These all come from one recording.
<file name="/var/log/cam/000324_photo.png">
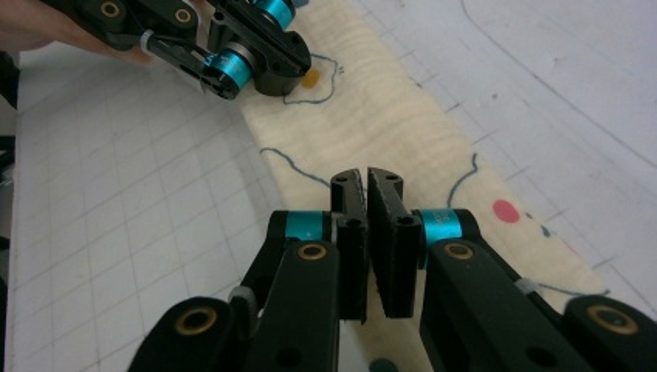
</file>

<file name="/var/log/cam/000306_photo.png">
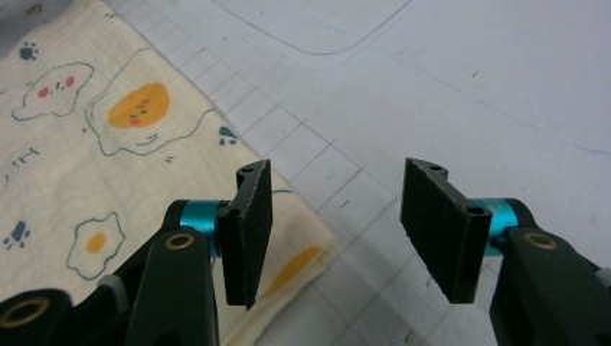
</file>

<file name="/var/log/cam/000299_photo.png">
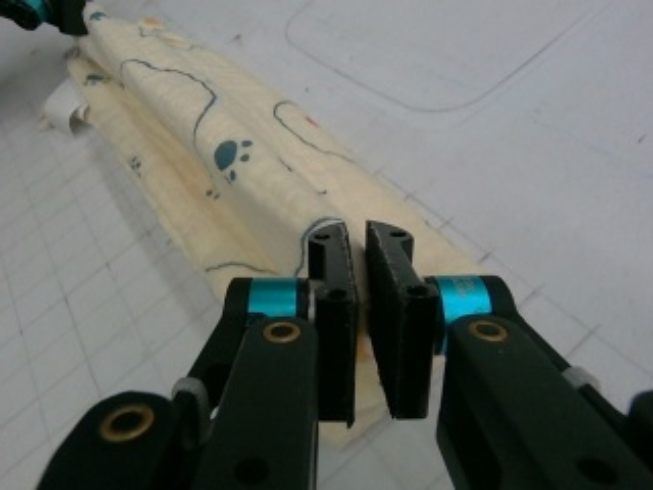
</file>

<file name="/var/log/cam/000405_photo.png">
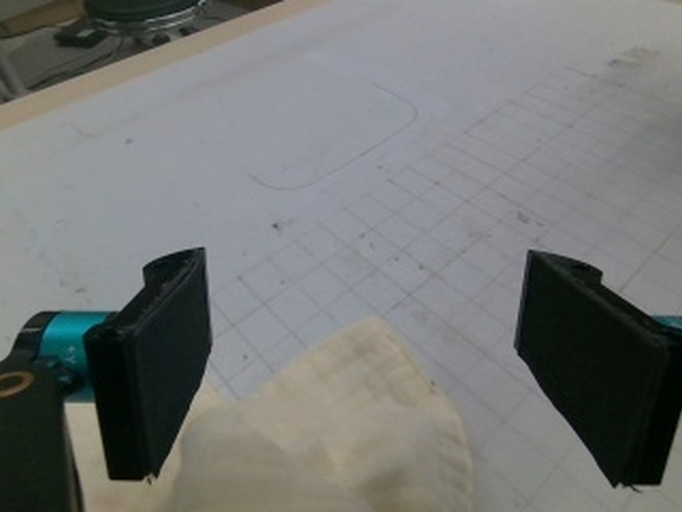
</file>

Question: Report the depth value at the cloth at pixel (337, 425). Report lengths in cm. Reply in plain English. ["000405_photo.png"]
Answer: That's 19.5 cm.

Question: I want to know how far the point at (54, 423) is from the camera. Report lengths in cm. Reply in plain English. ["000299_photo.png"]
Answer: Its depth is about 16.5 cm.

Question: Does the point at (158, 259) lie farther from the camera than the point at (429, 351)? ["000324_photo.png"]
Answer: yes

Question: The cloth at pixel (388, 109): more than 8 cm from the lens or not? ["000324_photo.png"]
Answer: yes

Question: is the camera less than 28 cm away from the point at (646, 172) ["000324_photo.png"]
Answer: yes

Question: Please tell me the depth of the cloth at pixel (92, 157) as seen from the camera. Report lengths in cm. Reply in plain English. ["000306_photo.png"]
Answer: It's roughly 17.6 cm from the lens.

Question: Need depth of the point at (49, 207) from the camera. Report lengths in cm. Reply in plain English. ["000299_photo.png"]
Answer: 24.0 cm, roughly.

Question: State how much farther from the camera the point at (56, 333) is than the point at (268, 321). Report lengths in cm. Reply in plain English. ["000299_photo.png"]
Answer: It's 12.1 cm farther away.

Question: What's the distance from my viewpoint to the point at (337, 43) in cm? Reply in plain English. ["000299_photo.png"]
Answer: 24.5 cm, roughly.

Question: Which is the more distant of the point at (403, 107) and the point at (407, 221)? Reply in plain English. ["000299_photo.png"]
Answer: The point at (403, 107) is further.

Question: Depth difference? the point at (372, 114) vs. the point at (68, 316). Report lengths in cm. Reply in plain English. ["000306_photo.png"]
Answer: Roughly 9.7 cm farther from the camera.

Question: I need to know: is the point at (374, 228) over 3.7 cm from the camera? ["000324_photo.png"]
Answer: yes

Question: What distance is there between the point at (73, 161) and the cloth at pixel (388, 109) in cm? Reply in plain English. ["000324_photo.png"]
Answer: Just about 19.5 cm.

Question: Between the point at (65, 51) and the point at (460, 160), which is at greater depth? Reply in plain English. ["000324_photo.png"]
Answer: The point at (65, 51) is deeper.

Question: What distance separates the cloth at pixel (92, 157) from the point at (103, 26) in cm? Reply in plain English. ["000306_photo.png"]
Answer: Looks like 13.3 cm.

